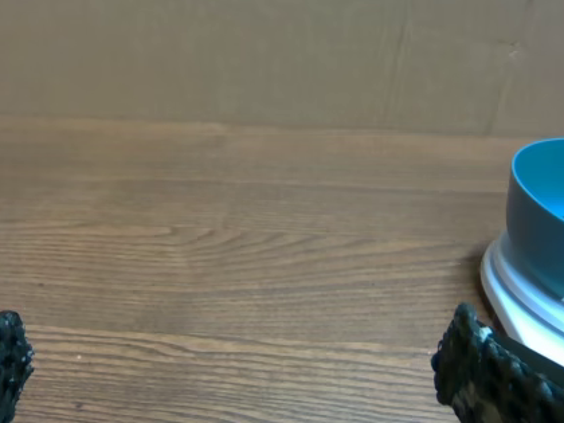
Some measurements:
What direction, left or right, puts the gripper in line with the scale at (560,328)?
Right.
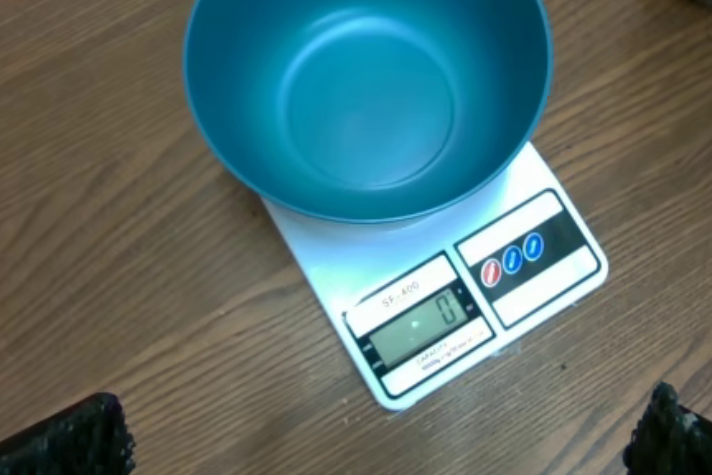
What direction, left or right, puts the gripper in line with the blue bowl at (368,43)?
Left.
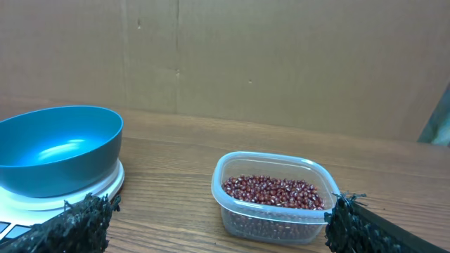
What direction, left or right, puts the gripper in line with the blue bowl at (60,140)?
Left.
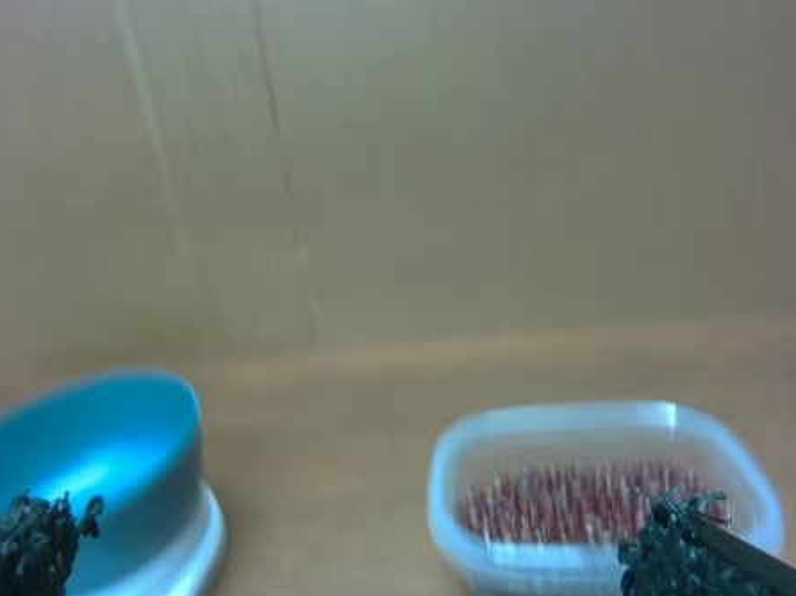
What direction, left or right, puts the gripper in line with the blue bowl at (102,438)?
Left.
